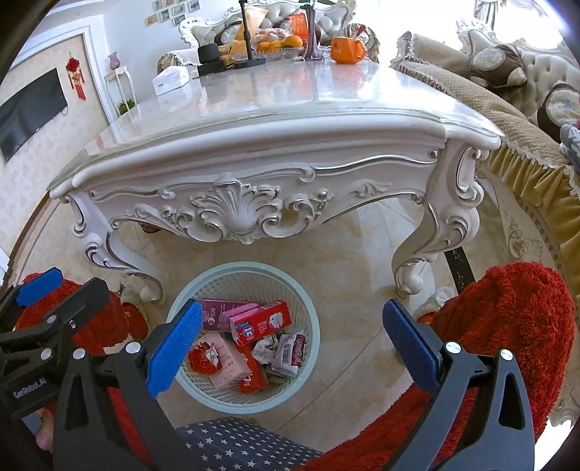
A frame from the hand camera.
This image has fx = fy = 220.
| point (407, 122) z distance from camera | 0.192m |
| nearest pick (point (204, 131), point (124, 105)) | Point (204, 131) |
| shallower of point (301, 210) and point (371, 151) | Point (371, 151) |
